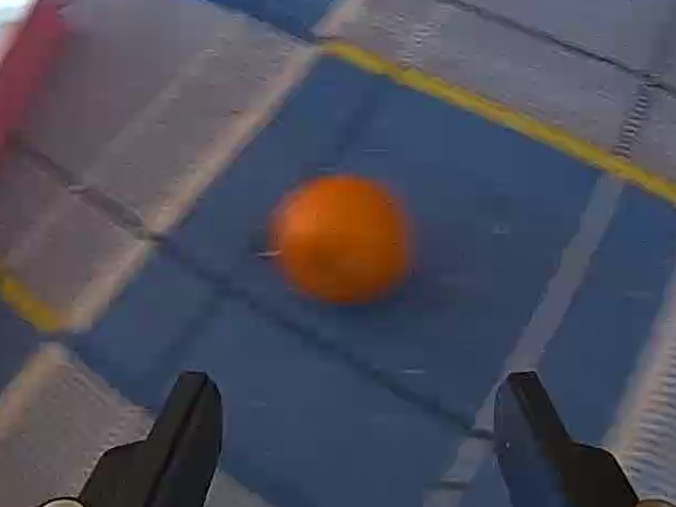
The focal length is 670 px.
Measured across, the round orange @ (337, 230) comes to 0.041 m.
By my estimate, the round orange @ (337, 230) is 0.193 m from the camera.
